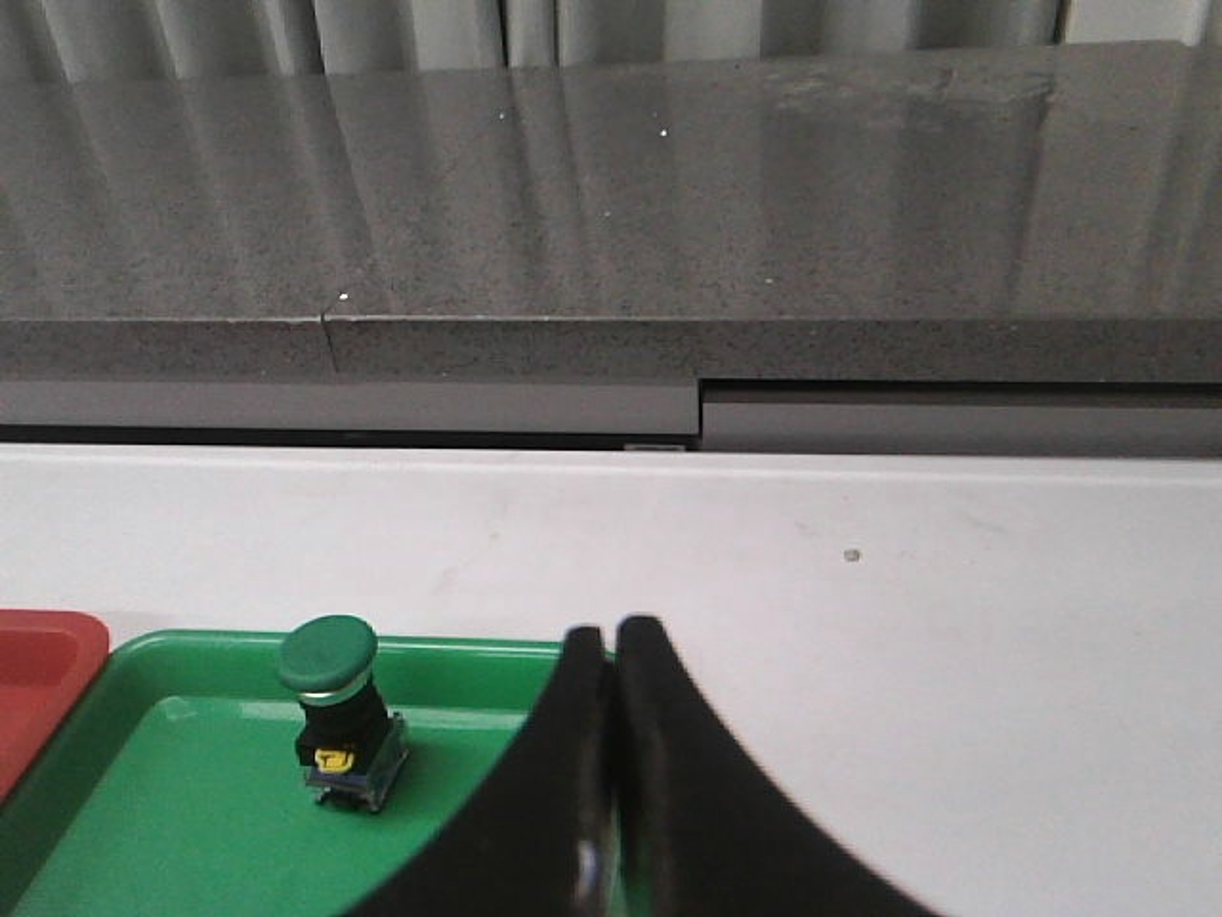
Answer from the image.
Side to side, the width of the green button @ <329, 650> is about 1.4 inches.
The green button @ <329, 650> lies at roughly 14.3 inches from the camera.
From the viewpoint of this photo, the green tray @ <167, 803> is 15.9 inches away.
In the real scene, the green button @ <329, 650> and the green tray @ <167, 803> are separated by 4.6 inches, point to point.
